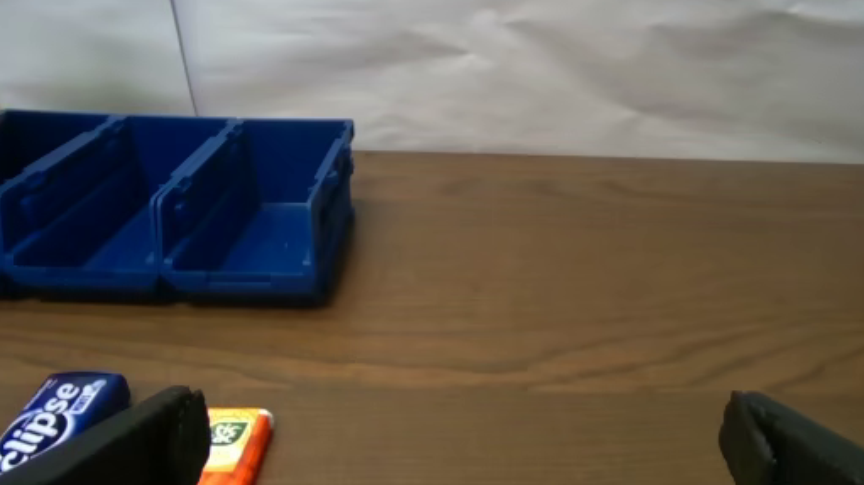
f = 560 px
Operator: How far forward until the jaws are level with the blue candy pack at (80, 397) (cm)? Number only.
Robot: 12.2
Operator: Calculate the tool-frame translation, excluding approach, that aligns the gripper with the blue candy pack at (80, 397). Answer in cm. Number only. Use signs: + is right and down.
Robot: [-19.6, 13.1]
